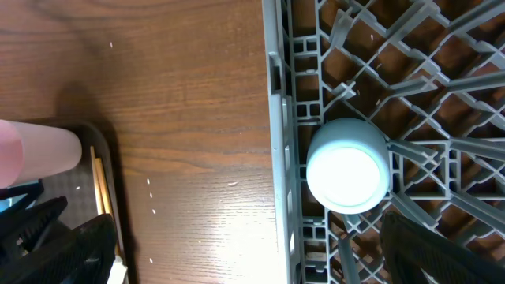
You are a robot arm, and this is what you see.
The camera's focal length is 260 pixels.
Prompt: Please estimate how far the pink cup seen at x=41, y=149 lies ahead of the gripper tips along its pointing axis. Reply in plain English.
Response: The axial distance from the jaws to the pink cup seen at x=41, y=149 is 18.6cm.

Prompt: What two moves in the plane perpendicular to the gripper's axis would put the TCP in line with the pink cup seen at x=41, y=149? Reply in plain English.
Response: The in-plane displacement from the gripper axis to the pink cup seen at x=41, y=149 amounts to 24.0cm to the left and 5.8cm down.

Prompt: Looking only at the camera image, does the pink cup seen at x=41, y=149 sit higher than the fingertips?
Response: Yes.

